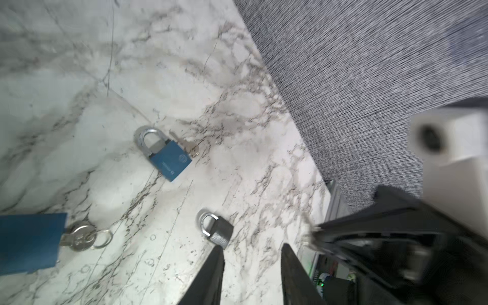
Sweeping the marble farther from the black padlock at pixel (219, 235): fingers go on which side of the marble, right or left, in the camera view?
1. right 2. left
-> 1
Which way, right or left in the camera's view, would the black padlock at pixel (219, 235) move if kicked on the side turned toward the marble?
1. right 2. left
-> 1
